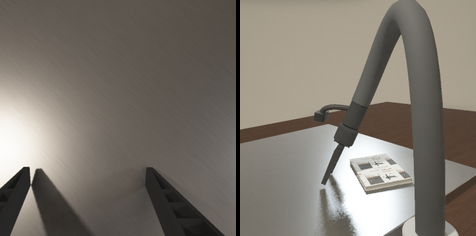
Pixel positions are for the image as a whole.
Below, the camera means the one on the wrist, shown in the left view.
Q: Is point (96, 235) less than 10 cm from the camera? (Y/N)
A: N
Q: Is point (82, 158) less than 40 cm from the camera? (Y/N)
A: Y
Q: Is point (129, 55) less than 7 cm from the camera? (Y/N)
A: N
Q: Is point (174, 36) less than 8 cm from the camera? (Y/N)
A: N
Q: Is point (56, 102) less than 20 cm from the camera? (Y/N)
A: Y
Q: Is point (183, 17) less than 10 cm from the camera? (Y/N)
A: N
